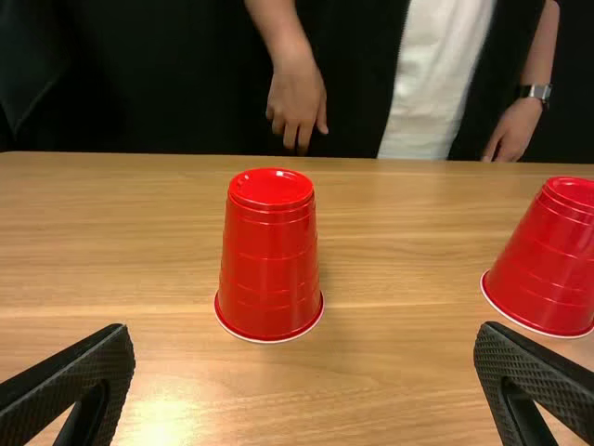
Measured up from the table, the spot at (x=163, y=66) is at 12.9 centimetres.
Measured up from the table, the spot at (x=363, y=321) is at 0.0 centimetres.
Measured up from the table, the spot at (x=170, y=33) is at 17.5 centimetres.
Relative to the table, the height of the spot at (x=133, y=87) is 9.6 centimetres.
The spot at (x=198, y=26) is 18.6 centimetres above the table.
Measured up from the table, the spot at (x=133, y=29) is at 17.8 centimetres.
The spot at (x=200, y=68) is 12.8 centimetres above the table.
